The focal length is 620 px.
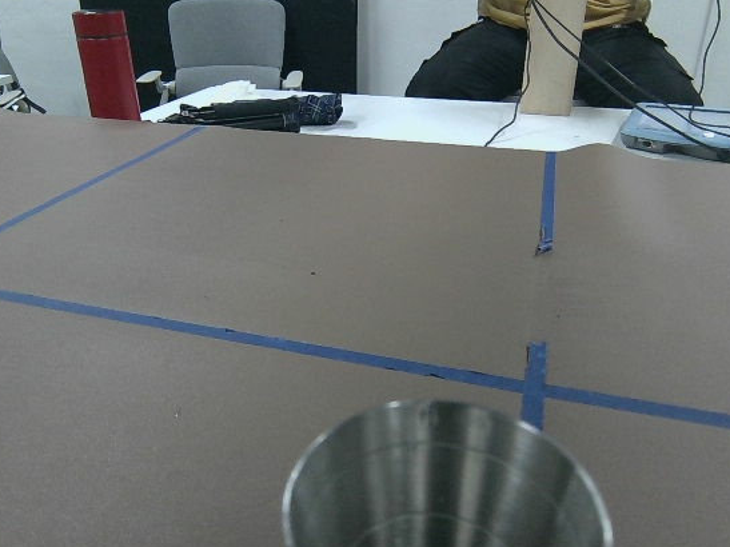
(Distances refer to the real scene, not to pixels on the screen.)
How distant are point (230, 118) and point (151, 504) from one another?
85.7cm

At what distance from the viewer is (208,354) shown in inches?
12.99

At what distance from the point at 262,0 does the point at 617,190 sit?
6.699 ft

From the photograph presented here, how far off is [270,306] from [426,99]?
1.046 meters

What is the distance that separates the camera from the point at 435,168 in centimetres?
60.2

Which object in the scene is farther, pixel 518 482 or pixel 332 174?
pixel 332 174

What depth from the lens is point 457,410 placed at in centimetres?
11.4

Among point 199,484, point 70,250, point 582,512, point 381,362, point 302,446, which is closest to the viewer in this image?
point 582,512

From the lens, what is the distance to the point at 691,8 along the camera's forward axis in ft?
7.085

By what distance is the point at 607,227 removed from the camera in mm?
477

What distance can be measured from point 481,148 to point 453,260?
0.877 feet

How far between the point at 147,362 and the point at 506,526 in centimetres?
24.9

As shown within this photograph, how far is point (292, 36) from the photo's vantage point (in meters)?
2.351

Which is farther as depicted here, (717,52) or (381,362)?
(717,52)

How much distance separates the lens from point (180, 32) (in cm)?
227.7

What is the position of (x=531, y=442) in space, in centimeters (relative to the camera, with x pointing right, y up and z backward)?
(2.9, -2.9, -10.9)

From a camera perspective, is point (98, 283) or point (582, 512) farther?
point (98, 283)

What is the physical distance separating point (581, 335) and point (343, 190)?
0.882 feet

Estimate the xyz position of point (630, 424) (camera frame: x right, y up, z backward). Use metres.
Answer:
(0.119, -0.068, -0.283)

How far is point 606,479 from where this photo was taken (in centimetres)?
25.5

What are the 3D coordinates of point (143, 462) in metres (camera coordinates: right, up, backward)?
(-0.094, -0.080, -0.260)

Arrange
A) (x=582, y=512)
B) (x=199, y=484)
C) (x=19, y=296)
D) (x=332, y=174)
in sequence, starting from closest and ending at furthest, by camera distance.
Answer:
(x=582, y=512) < (x=199, y=484) < (x=19, y=296) < (x=332, y=174)

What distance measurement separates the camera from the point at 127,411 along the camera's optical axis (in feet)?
0.947
